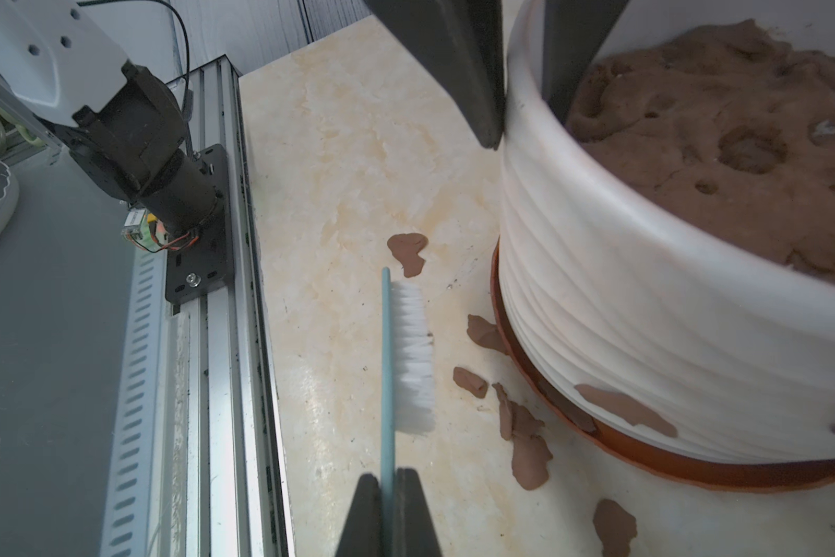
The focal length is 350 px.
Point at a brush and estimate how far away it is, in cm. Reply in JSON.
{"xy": [407, 340], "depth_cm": 11.6}
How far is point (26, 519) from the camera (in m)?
0.28
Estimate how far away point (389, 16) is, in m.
0.09
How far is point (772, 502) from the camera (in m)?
0.18
